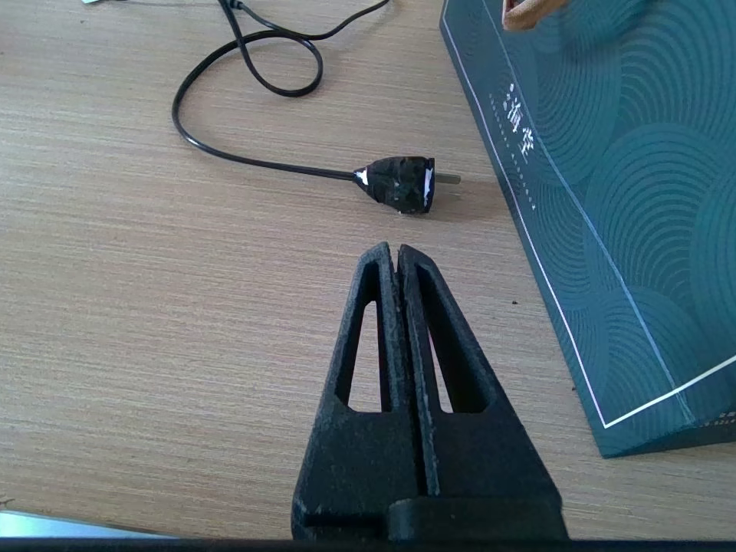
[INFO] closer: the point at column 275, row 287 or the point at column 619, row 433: the point at column 619, row 433
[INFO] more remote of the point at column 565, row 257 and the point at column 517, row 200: the point at column 517, row 200
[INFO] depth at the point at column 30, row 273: 25 cm
